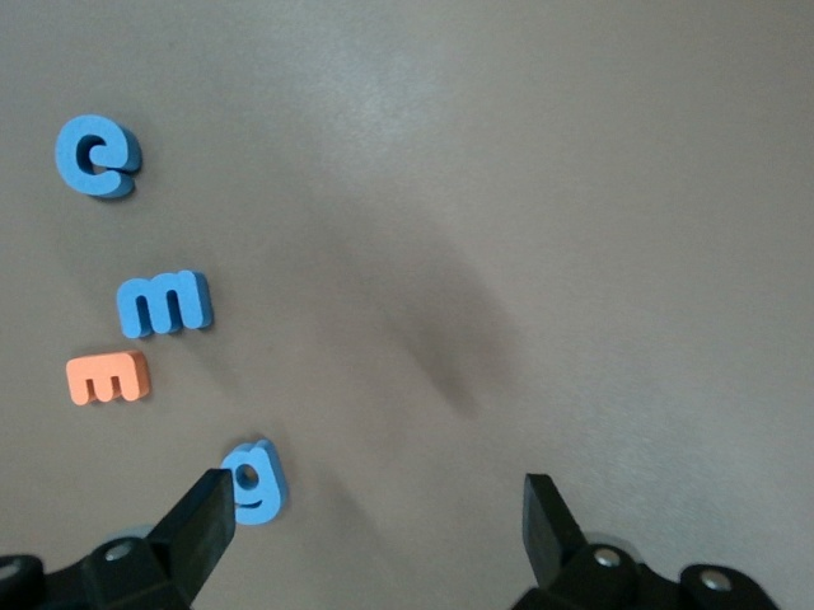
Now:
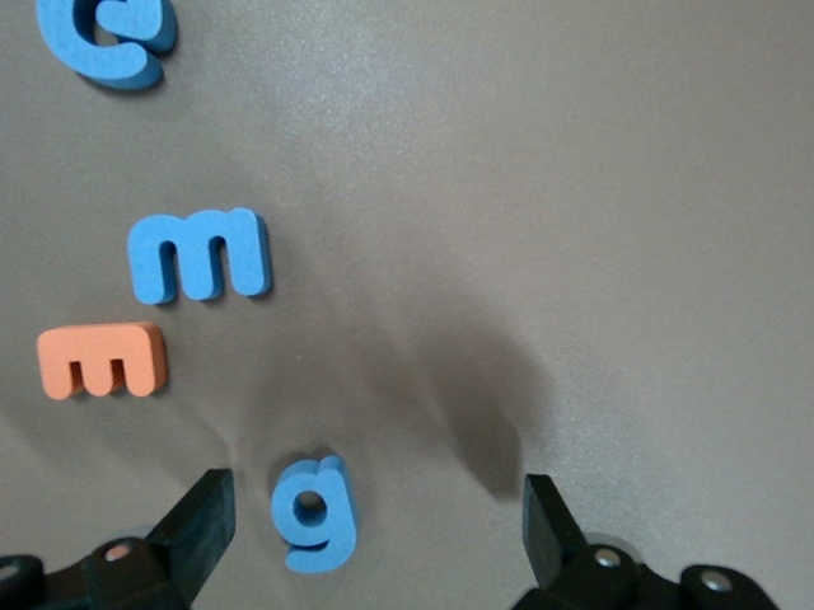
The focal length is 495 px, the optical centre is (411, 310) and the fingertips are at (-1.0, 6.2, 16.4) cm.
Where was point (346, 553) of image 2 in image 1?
[274, 509]
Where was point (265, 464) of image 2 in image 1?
[219, 446]
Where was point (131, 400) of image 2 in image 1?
[126, 404]
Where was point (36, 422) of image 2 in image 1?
[68, 421]
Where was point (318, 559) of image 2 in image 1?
[255, 514]
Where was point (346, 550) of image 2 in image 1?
[274, 508]
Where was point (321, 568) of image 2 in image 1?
[258, 521]
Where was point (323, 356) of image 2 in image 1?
[252, 367]
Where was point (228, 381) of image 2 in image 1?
[189, 389]
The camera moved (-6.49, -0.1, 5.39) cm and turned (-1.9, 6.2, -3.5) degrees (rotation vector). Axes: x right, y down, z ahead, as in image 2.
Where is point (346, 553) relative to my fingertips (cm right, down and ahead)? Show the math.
In image 1: (274, 509)
Lens distortion: small
With the camera's turn undone = (274, 509) rotated by (1.9, -6.2, 3.5) degrees = (205, 487)
Disparity in x = 205 - 346 = -141 px
Pixels from centre = 205 - 411 = -206 px
Depth = (focal length * move right - pixels from centre * move ahead) / disparity = (495 * (-6.49) - (-206) * 5.39) / (-141) = (-3212.55 - (-1110.34)) / (-141) = -2102.21 / (-141) = 14.9 cm
Right of the camera = (x - centre x) * depth / focal length = (346 - 411) * 14.9 / 495 = -2.0 cm
Down from the camera = (y - centre y) * depth / focal length = (553 - 310) * 14.9 / 495 = 7.3 cm
From the fingertips = (right, down, depth) - fingertips = (-2.0, 7.3, 14.9) - (-1.0, 6.2, 16.4) = (-1.0, 1.1, -1.5) cm
Would closing now pinch that exact spot? maybe
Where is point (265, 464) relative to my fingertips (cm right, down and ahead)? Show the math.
In image 1: (219, 446)
Lens distortion: small
With the camera's turn undone = (219, 446) rotated by (1.9, -6.2, 3.5) degrees = (148, 421)
Disparity in x = 148 - 265 = -117 px
Pixels from centre = 148 - 411 = -263 px
Depth = (focal length * move right - pixels from centre * move ahead) / disparity = (495 * (-6.49) - (-263) * 5.39) / (-117) = (-3212.55 - (-1417.57)) / (-117) = -1794.98 / (-117) = 15.3 cm
Right of the camera = (x - centre x) * depth / focal length = (265 - 411) * 15.3 / 495 = -4.5 cm
Down from the camera = (y - centre y) * depth / focal length = (464 - 310) * 15.3 / 495 = 4.8 cm
From the fingertips = (right, down, depth) - fingertips = (-4.5, 4.8, 15.3) - (-1.0, 6.2, 16.4) = (-3.5, -1.4, -1.1) cm
Would closing now pinch that exact spot? maybe
